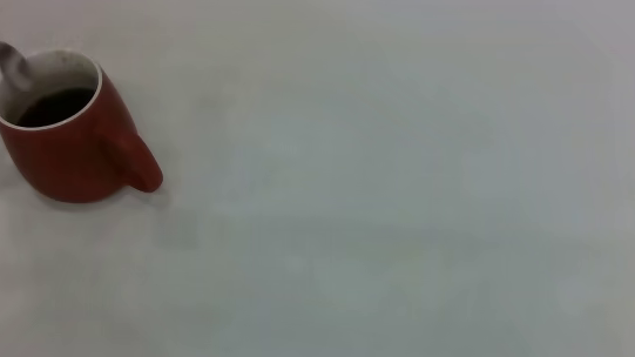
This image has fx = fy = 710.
Find the true width of the cup. Measure in millimetres.
93mm.
